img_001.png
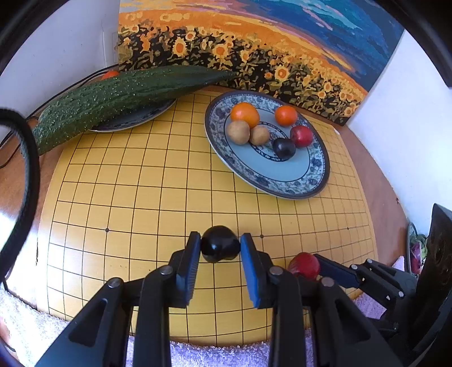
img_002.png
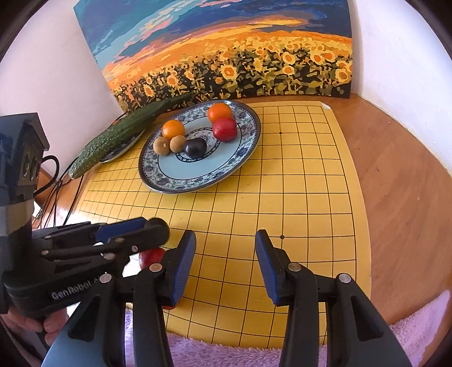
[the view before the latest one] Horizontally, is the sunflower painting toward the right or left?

right

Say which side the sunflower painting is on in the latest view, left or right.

left

